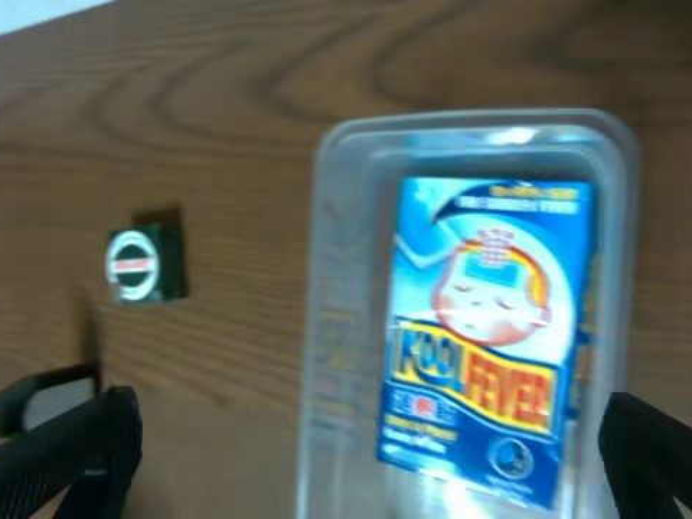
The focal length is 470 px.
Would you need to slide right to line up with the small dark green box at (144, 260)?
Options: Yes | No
No
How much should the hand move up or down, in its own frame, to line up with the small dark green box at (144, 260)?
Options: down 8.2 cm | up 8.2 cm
down 8.2 cm
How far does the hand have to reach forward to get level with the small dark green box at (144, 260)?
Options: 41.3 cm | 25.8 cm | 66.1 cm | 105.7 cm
25.8 cm
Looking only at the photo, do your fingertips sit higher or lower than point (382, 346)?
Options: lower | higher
lower
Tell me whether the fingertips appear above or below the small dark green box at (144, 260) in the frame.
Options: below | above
below
